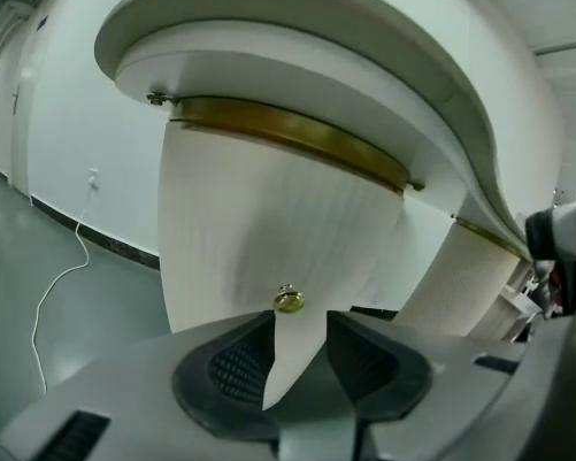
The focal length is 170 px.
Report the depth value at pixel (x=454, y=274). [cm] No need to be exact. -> Approximately 43 centimeters.
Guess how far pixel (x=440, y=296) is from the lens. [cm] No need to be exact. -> Pixel (x=440, y=296) sits about 46 centimeters away.
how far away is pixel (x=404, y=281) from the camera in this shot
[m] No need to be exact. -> That's 0.86 meters.
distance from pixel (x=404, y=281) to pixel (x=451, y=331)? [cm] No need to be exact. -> roughly 46 centimeters
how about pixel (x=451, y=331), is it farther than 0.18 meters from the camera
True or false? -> True.
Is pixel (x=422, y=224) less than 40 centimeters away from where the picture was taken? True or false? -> False.
